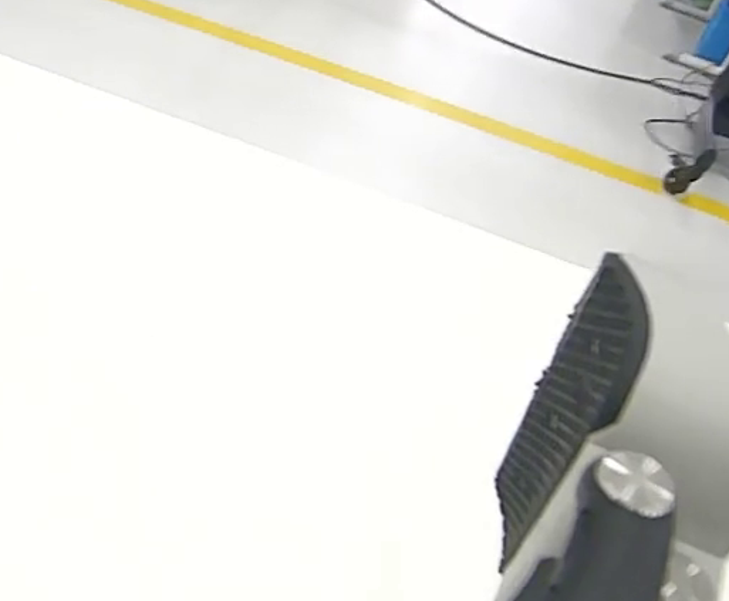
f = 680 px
distance from the spot at (557, 212) to the spot at (473, 434)?
A. 0.35 metres B. 1.61 metres C. 3.44 metres D. 0.76 metres
-> B
Can you tell how far the spot at (557, 212) is from the camera?
A. 3.95 metres B. 1.91 metres C. 16.90 metres D. 8.18 metres
-> B
Depth ordering question: the spot at (327, 343) in front of the spot at (26, 31) relative to the camera?
A. Yes B. No
-> A
Between the spot at (91, 381) and the spot at (257, 105), what's the distance?
A. 1.69 metres B. 3.72 metres
-> A
What's the camera depth reading for the spot at (23, 17)?
A. 1.08 metres B. 0.60 metres C. 1.91 metres
-> C
Work out how far the spot at (91, 381) is from the camera's viewpoint.
A. 1.86 metres B. 1.05 metres C. 0.34 metres D. 0.59 metres
-> C
